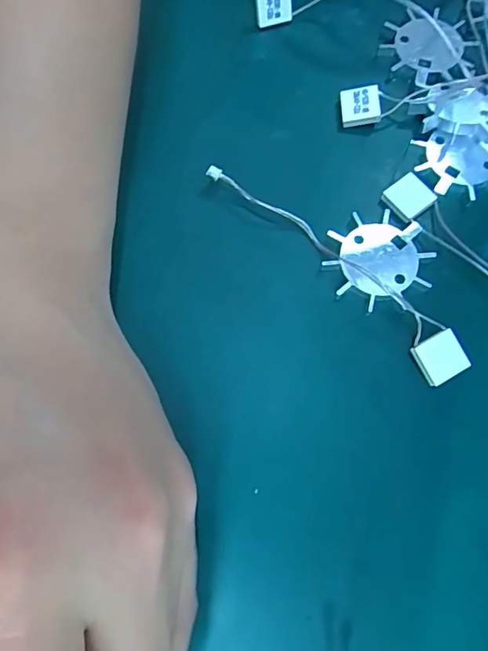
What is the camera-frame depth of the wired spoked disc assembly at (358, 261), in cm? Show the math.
Edge pixels: (210, 165), (442, 384)
True span across the line of sight ≈ 12.0 cm
Span in pixels = √((442 - 210)² + (384 - 165)²) = 319 px
Focal length ≈ 490 px
Distance = focal length · true span / span in pixels = 490 · 12.0 / 319 = 18.4 cm
